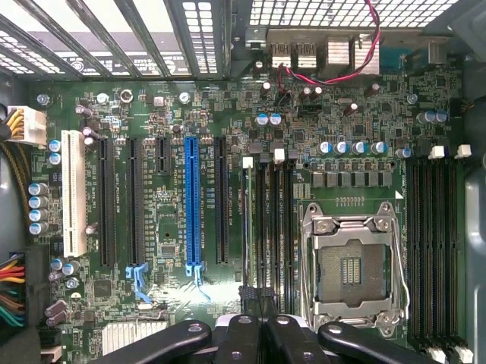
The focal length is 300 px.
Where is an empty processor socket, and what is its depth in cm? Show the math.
Location: (353, 265)
Endpoints: (304, 270), (397, 269)
Size in pixels = sqrt((397 - 304)^2 + (270 - 269)^2) = 93 px
True size: about 7.2 cm
Depth = focal length * true size / size in pixels = 300 * 7.2 / 93 = 23.2 cm
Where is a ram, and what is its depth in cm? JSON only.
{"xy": [246, 228], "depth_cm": 22.0}
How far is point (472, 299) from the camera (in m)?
0.225
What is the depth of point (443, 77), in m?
0.229
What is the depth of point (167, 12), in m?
0.132
